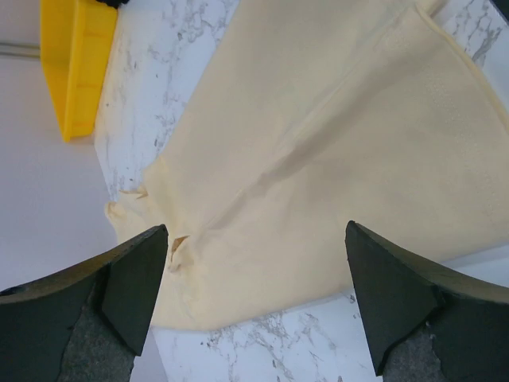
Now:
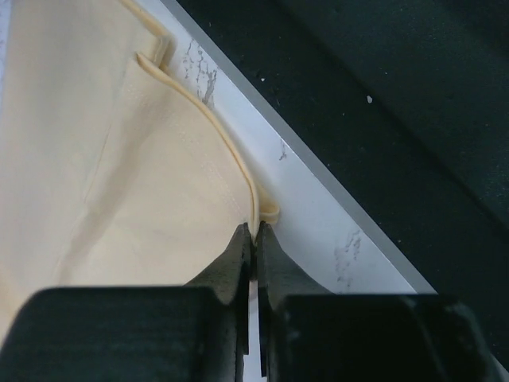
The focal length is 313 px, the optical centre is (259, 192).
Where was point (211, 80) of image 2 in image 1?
[489, 39]
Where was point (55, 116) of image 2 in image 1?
[270, 58]
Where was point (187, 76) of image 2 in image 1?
[455, 32]
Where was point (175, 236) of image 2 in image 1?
[385, 187]
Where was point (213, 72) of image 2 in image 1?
[496, 29]
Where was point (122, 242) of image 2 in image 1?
[315, 182]
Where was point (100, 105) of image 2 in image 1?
[330, 52]
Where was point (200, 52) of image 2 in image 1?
[486, 8]
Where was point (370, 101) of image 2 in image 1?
out of view
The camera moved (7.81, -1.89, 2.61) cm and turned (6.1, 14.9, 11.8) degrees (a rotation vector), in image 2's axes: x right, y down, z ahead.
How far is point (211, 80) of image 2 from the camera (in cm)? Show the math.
Match in image 1: (489, 39)
Lens distortion: small
Without the rotation = (489, 39) rotated by (-6.1, -14.9, -11.8) degrees = (350, 65)
Disparity in x = 350 - 211 = 139 px
Pixels from centre = 350 - 259 = 91 px
Depth = (focal length × move right - pixels from centre × move ahead) / disparity = (313 × 7.81 - 91 × 2.61) / 139 = (2444.53 - 237.51) / 139 = 2207.02 / 139 = 15.9 cm
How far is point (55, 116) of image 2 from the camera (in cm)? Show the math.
Match in image 1: (270, 58)
Lens distortion: small
Without the rotation = (270, 58) rotated by (-6.1, -14.9, -11.8) degrees = (164, 101)
Disparity in x = 164 - 55 = 109 px
Pixels from centre = 164 - 259 = -95 px
Depth = (focal length × move right - pixels from centre × move ahead) / disparity = (313 × 7.81 - (-95) × 2.61) / 109 = (2444.53 - (-247.95)) / 109 = 2692.48 / 109 = 24.7 cm
